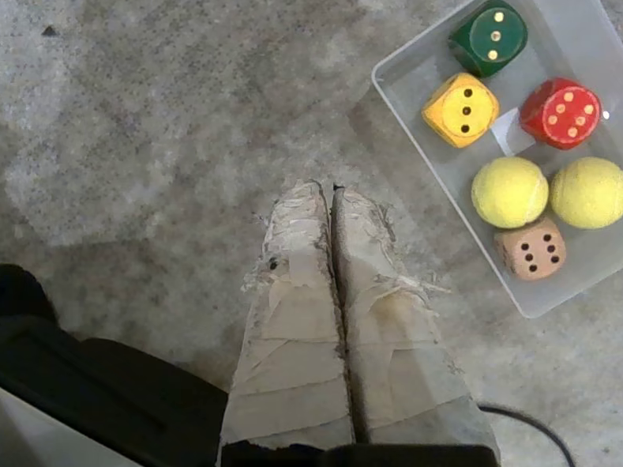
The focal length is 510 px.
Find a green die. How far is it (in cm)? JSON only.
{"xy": [490, 35], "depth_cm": 41.5}
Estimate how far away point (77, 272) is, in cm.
53.8
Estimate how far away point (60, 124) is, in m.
0.503
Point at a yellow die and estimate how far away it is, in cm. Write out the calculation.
Location: (462, 107)
Edges: (439, 134), (484, 86)
Span in pixels = sqrt((484 - 439)^2 + (134 - 86)^2) = 66 px
True span ≈ 5.3 cm
Depth = focal length * true span / span in pixels = 510 * 5.3 / 66 = 41.0 cm
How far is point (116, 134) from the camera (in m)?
0.502
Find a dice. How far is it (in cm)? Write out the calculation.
Location: (532, 247)
Edges: (504, 261), (562, 240)
Span in pixels = sqrt((562 - 504)^2 + (261 - 240)^2) = 62 px
True span ≈ 5.4 cm
Depth = focal length * true span / span in pixels = 510 * 5.4 / 62 = 44.4 cm
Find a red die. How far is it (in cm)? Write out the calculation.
Location: (561, 111)
Edges: (534, 92), (589, 134)
Span in pixels = sqrt((589 - 534)^2 + (134 - 92)^2) = 69 px
True span ≈ 5.9 cm
Depth = focal length * true span / span in pixels = 510 * 5.9 / 69 = 43.6 cm
